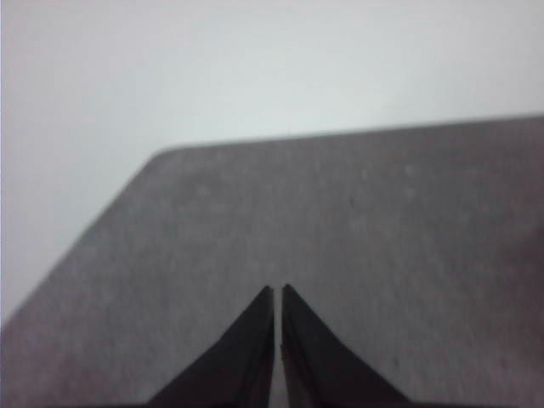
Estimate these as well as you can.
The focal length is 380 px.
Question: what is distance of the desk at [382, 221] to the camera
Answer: Approx. 45.4cm

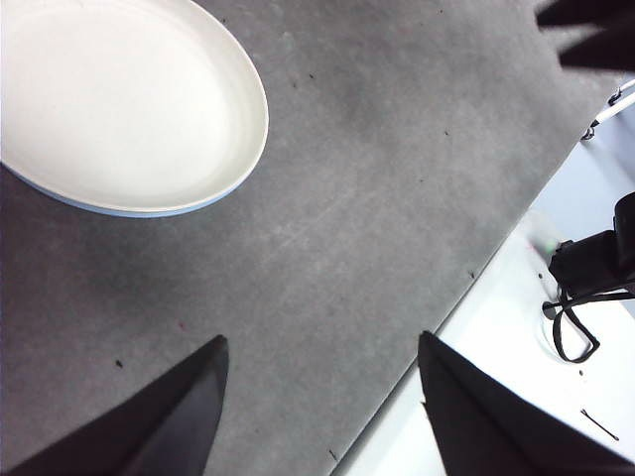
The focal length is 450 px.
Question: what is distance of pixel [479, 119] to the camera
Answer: Approx. 53.6cm

